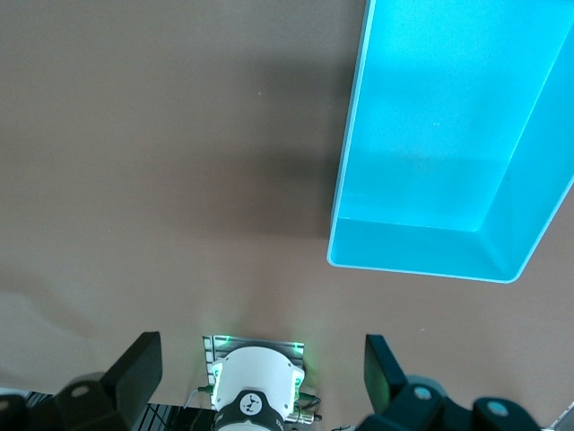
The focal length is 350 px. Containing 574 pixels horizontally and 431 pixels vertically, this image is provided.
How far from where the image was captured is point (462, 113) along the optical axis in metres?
0.424

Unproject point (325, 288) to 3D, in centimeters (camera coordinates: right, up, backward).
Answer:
(6.1, -12.1, -58.8)

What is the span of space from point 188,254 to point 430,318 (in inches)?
16.99

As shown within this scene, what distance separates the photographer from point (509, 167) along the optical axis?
0.449 metres

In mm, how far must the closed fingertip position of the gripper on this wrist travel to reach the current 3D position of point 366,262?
293

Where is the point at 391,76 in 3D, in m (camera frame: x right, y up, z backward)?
(0.121, 0.165, -0.408)

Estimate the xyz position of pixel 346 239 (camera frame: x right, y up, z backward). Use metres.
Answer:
(0.078, -0.030, -0.472)

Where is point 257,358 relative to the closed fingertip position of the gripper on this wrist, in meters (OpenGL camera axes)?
(-0.048, -0.206, -0.485)

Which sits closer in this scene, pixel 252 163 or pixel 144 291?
pixel 252 163

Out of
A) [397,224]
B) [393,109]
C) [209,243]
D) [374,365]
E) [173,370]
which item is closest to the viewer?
[374,365]

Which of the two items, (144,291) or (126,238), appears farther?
(144,291)

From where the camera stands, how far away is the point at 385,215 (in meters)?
0.505

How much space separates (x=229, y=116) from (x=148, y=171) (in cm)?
14.7

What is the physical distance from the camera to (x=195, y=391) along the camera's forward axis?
2.517 feet

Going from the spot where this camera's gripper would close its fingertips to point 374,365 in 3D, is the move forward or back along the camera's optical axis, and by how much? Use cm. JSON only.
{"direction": "back", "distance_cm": 3.5}

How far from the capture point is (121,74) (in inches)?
16.78

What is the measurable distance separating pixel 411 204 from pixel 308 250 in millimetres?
168

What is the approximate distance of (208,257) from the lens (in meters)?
0.569

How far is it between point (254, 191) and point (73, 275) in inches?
14.86

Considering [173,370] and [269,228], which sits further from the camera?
[173,370]

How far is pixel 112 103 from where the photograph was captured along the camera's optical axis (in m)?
0.446

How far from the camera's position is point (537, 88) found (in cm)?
40.3

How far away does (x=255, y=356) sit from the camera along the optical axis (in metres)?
0.651

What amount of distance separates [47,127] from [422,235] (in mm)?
541

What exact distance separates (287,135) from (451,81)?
206 mm

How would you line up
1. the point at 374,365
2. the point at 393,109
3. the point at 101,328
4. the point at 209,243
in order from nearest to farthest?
the point at 374,365 < the point at 393,109 < the point at 209,243 < the point at 101,328

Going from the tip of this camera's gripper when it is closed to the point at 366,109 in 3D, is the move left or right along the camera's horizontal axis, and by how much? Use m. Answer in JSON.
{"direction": "right", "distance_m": 0.107}
